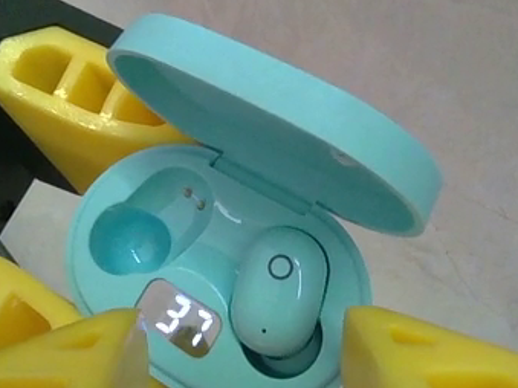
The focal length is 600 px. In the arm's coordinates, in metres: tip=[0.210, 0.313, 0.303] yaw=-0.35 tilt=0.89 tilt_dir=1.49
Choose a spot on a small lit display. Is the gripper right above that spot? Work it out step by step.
Small lit display: pixel (179, 324)
Spot straight below the gripper: (253, 339)
Error right in the picture ≈ -0.013 m
Error up in the picture ≈ 0.003 m
Picture right, in the arm's axes = (cos(yaw), sin(yaw)) = (cos(-0.35), sin(-0.35)) = (0.939, -0.343)
Picture up, in the arm's axes = (-sin(yaw), cos(yaw)) = (0.343, 0.939)
Move = error right * picture right + error up * picture up = -0.013 * (0.939, -0.343) + 0.003 * (0.343, 0.939) = (-0.011, 0.007) m
Target = tip + move = (0.210, 0.313) + (-0.011, 0.007) = (0.199, 0.320) m
Length of the move = sqrt((-0.011)^2 + 0.007^2) = 0.013 m
Lined up (within 0.02 m)? 0.013 < 0.02, so yes
